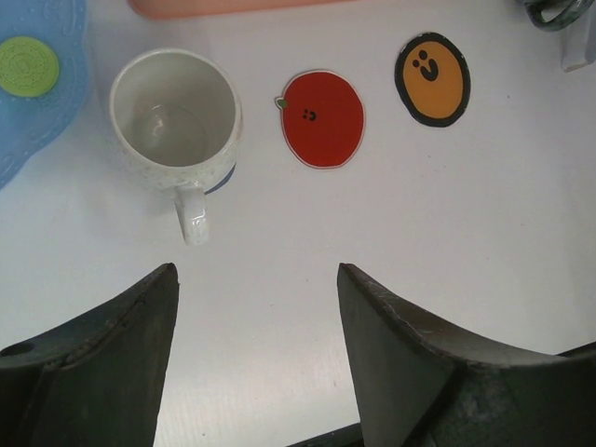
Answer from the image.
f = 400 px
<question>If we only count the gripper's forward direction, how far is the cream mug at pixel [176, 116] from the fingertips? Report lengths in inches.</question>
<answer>~7.4 inches.</answer>
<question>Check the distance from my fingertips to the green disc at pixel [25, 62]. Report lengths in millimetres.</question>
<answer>~261 millimetres.</answer>
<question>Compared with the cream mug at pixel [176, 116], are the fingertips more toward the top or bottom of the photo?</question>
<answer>Bottom.</answer>
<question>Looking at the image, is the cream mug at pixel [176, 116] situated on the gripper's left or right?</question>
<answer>Left.</answer>
